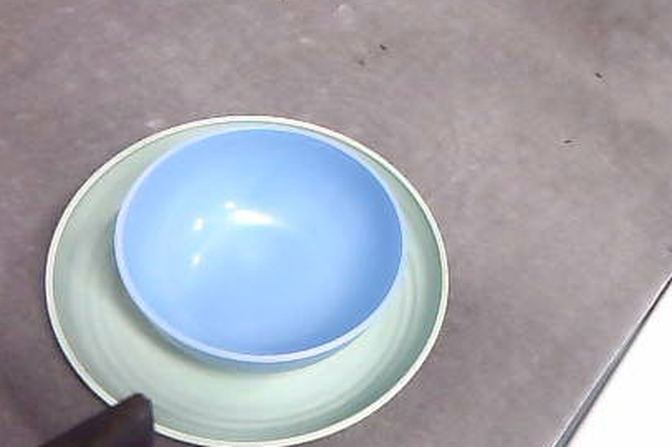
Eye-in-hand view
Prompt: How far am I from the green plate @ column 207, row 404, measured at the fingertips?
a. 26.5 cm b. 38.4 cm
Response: a.

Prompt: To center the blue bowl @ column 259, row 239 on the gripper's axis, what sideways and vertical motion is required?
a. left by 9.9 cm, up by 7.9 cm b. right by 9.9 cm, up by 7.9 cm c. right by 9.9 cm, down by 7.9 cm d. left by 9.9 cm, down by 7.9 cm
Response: d.

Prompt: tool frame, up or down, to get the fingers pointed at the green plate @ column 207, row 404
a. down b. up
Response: a.

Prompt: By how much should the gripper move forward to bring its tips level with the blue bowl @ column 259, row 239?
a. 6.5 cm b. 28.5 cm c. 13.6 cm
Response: b.

